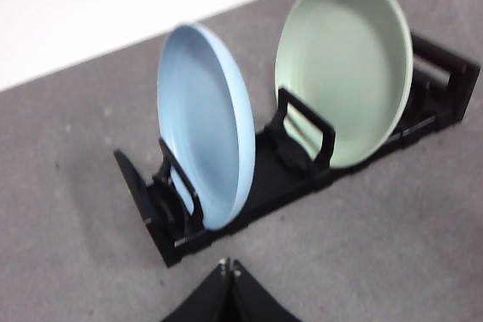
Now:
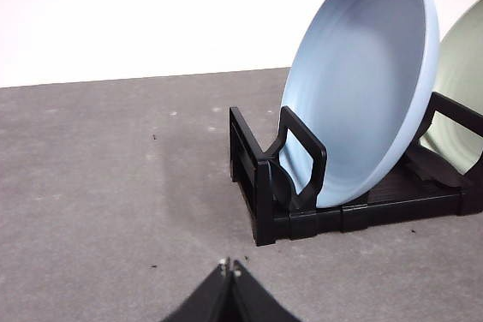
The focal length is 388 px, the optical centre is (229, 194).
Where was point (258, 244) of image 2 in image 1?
[168, 266]
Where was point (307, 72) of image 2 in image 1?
[173, 95]
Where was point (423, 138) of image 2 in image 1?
[285, 122]
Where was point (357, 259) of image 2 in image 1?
[243, 258]
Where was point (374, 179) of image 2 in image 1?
[236, 209]
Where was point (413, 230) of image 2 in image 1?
[282, 217]
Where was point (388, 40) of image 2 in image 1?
[223, 84]
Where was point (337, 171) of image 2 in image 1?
[215, 188]
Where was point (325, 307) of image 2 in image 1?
hidden
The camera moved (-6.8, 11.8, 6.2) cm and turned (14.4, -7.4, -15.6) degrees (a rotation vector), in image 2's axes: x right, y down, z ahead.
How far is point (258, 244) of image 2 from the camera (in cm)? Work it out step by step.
In image 1: (168, 266)
Lens distortion: small
With the camera's turn undone = (168, 266) rotated by (-14.4, 7.4, 15.6) degrees = (184, 357)
Disparity in y = 357 - 244 = 113 px
Pixels from centre = 357 - 194 = 163 px
Depth = (focal length * move down - pixels from centre * move ahead) / disparity = (388 * 11.8 - 163 * 6.2) / 113 = (4578.4 - 1010.6) / 113 = 3567.8 / 113 = 31.6 cm
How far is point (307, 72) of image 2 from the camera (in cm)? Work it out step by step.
In image 1: (173, 95)
Lens distortion: small
With the camera's turn undone = (173, 95) rotated by (-14.4, 7.4, 15.6) degrees = (239, 190)
Disparity in y = 190 - 72 = 118 px
Pixels from centre = 190 - 194 = -4 px
Depth = (focal length * move down - pixels from centre * move ahead) / disparity = (388 * 11.8 - (-4) * 6.2) / 118 = (4578.4 - (-24.8)) / 118 = 4603.2 / 118 = 39.0 cm
